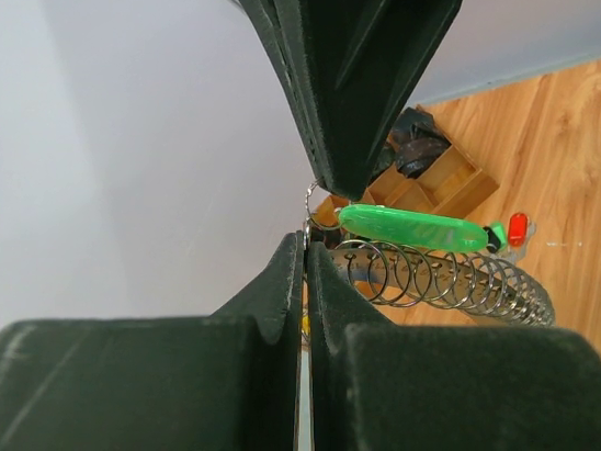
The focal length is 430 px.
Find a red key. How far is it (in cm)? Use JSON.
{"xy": [518, 227], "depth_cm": 56.2}
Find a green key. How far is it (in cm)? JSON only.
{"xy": [417, 228], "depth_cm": 15.0}
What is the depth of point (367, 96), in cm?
14.5
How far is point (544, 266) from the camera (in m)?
0.51
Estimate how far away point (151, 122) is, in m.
0.81
